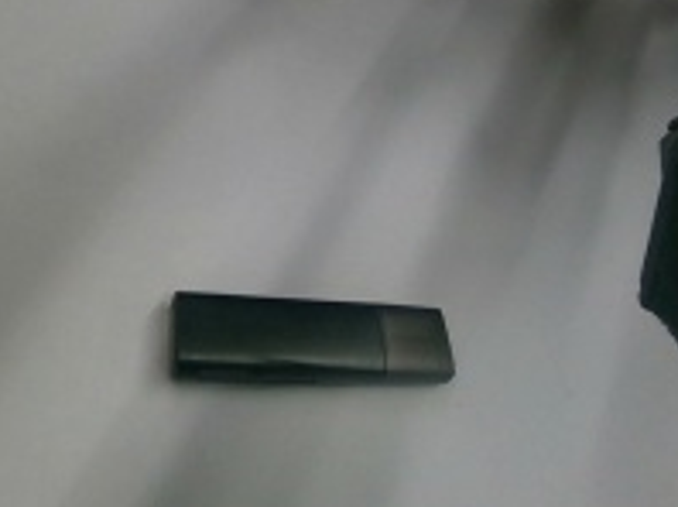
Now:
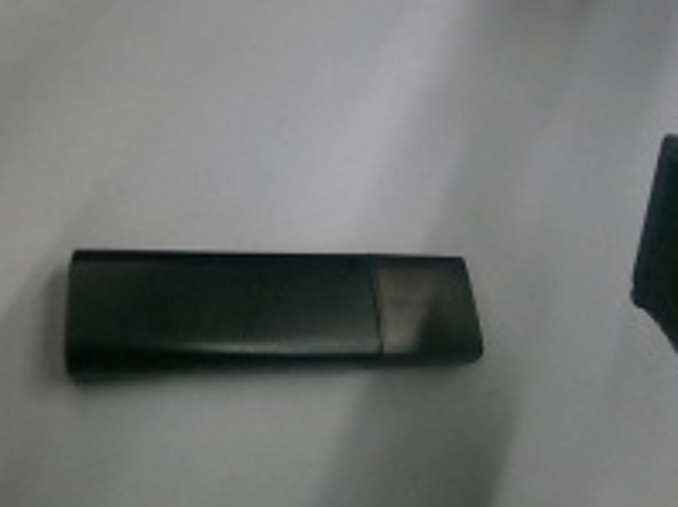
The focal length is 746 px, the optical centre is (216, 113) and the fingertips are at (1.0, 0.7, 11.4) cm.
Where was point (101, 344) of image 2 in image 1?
[195, 355]
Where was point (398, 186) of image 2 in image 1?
[411, 284]
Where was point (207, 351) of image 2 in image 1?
[266, 361]
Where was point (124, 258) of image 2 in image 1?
[210, 298]
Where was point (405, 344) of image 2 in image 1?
[402, 365]
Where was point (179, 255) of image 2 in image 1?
[248, 296]
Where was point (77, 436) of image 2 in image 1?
[176, 421]
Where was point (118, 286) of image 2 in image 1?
[206, 315]
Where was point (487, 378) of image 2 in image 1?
[457, 395]
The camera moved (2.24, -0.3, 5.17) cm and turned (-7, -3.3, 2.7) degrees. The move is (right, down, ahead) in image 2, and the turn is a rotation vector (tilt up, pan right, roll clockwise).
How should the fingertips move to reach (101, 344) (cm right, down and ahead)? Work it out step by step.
In image 1: (195, 355)
Lens distortion: small
With the camera's turn undone = (195, 355) rotated by (7, 3.3, -2.7) degrees = (247, 257)
Disparity in x = 247 - 101 = 146 px
Pixels from centre = 247 - 216 = 31 px
Depth = (focal length · move right - pixels from centre · move ahead) / disparity = (746 · 2.24 - 31 · 5.17) / 146 = (1671.04 - 160.27) / 146 = 1510.77 / 146 = 10.3 cm
Right of the camera = (x - centre x) · depth / focal length = (101 - 216) · 10.3 / 746 = -1.6 cm
Down from the camera = (y - centre y) · depth / focal length = (344 - 113) · 10.3 / 746 = 3.2 cm
Offset = (right, down, depth) - fingertips = (-1.6, 3.2, 10.3) - (1.0, 0.7, 11.4) = (-2.6, 2.5, -1.1) cm
If I closed now, would that point be between the fingertips? no
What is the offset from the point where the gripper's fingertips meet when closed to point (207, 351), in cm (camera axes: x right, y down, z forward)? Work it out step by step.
In image 1: (266, 361)
Lens distortion: small
With the camera's turn undone = (266, 361) rotated by (7, 3.3, -2.7) degrees = (316, 261)
Disparity in x = 316 - 207 = 109 px
Pixels from centre = 316 - 216 = 100 px
Depth = (focal length · move right - pixels from centre · move ahead) / disparity = (746 · 2.24 - 100 · 5.17) / 109 = (1671.04 - 517) / 109 = 1154.04 / 109 = 10.6 cm
Right of the camera = (x - centre x) · depth / focal length = (207 - 216) · 10.6 / 746 = -0.1 cm
Down from the camera = (y - centre y) · depth / focal length = (351 - 113) · 10.6 / 746 = 3.4 cm
Offset = (right, down, depth) - fingertips = (-0.1, 3.4, 10.6) - (1.0, 0.7, 11.4) = (-1.1, 2.7, -0.8) cm
If I closed now, would that point be between the fingertips? no
